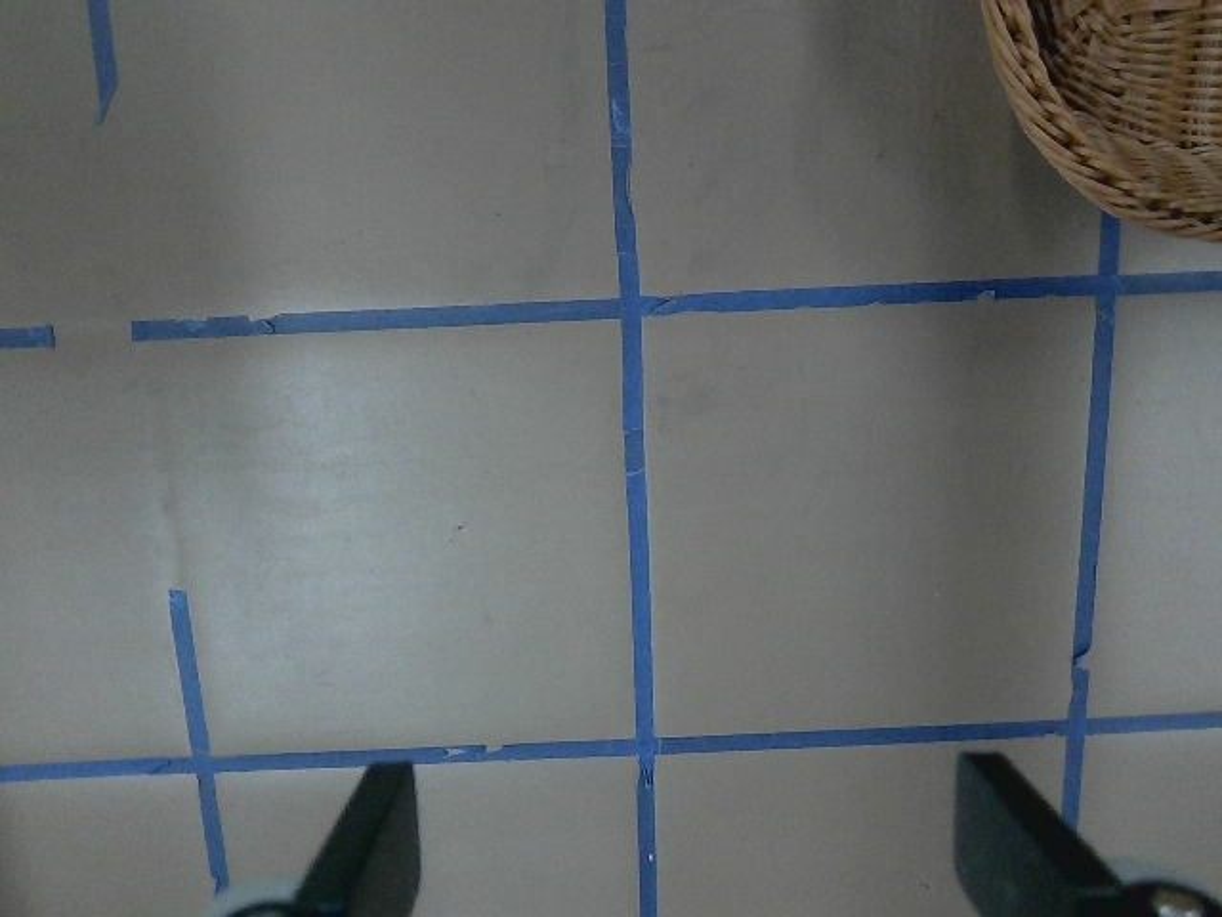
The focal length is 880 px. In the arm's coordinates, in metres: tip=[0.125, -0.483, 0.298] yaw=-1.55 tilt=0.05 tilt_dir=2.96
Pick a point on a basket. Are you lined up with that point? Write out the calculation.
Basket: pixel (1114, 81)
Spot straight below the gripper: (645, 491)
Gap right in the image ≈ 0.217 m
Gap up in the image ≈ 0.195 m
Image right, in the arm's axes = (cos(yaw), sin(yaw)) = (cos(-1.55), sin(-1.55)) = (0.021, -1.000)
Image up, in the arm's axes = (-sin(yaw), cos(yaw)) = (1.000, 0.021)
Move = gap right × image right + gap up × image up = 0.217 × (0.021, -1.000) + 0.195 × (1.000, 0.021) = (0.200, -0.213) m
Target = tip + move = (0.125, -0.483) + (0.200, -0.213) = (0.325, -0.696) m
Distance to move = √(0.200² + (-0.213)²) = 0.292 m
Lined up (within 0.02 m)? 0.292 ≥ 0.02, so no
